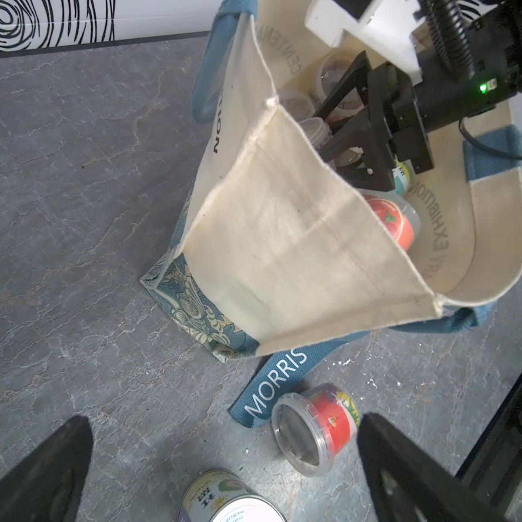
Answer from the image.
- The strap seen at column 225, row 22 is the target. How far do I shift sideways and vertically to align?
- 0.0 inches to the right, then 5.1 inches up.
- Need to align with the canvas bag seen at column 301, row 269: what's my horizontal and vertical correction?
- 1.8 inches to the right, then 0.3 inches up.
- Camera-to-canvas bag range?
- 6.8 inches.
- Is the strap seen at column 225, row 22 beyond where the jaws end up after a 4 inches advance along their pointing direction? Yes or no?
- Yes.
